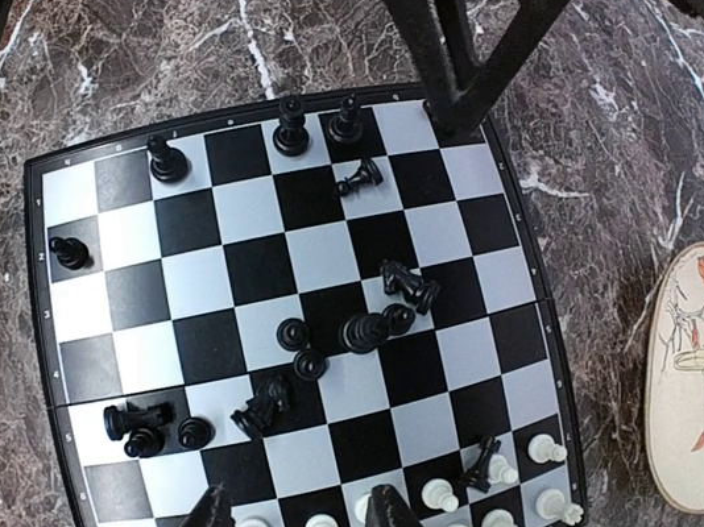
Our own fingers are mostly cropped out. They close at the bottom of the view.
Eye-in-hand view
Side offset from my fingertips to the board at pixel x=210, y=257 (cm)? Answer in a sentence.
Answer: The left-right offset of the board at pixel x=210, y=257 with respect to the end effector is 4.5 centimeters left.
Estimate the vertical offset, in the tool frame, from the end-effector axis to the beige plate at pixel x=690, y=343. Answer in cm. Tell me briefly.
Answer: Shift 5.5 centimeters down.
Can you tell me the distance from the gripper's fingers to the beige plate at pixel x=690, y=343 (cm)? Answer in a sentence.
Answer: Right now, the beige plate is 30.9 centimeters from the gripper tips.
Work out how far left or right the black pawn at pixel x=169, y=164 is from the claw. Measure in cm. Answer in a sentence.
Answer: The sideways correction needed to align the end effector with the black pawn at pixel x=169, y=164 is 6.6 centimeters left.
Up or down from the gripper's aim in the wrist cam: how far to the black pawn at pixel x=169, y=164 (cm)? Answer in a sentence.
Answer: In the gripper's frame, the black pawn at pixel x=169, y=164 sits relative to its pointing line, up or down, at 4.6 centimeters up.
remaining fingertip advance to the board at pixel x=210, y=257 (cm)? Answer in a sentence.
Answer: Only counting the approach direction, the board at pixel x=210, y=257 is forward of the fingertip plane by 14.1 centimeters.
